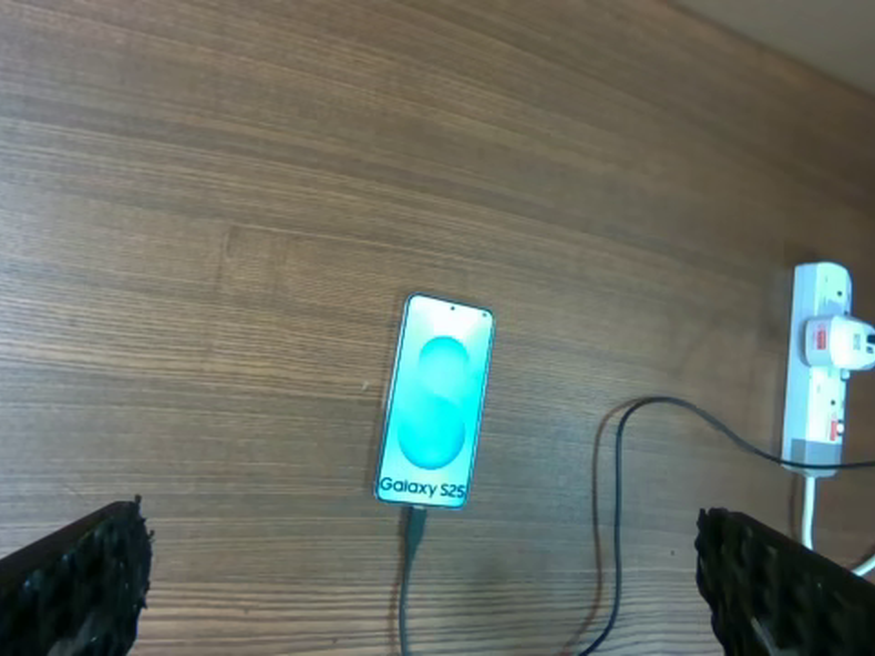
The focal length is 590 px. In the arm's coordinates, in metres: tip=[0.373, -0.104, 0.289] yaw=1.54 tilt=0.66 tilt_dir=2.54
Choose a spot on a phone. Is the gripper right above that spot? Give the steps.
Phone: pixel (447, 328)
Where the gripper would land: (247, 417)
Offset right in the image ≈ 0.134 m
Offset up in the image ≈ 0.062 m
Image right, in the arm's axes = (cos(yaw), sin(yaw)) = (cos(1.54), sin(1.54)) = (0.031, 1.000)
Image up, in the arm's axes = (-sin(yaw), cos(yaw)) = (-1.000, 0.031)
Move = offset right * image right + offset up * image up = 0.134 * (0.031, 1.000) + 0.062 * (-1.000, 0.031) = (-0.058, 0.136) m
New position = tip + move = (0.373, -0.104) + (-0.058, 0.136) = (0.315, 0.032) m
Distance to move = sqrt((-0.058)^2 + 0.136^2) = 0.148 m
Lined up (within 0.02 m)? 0.148 >= 0.02, so no
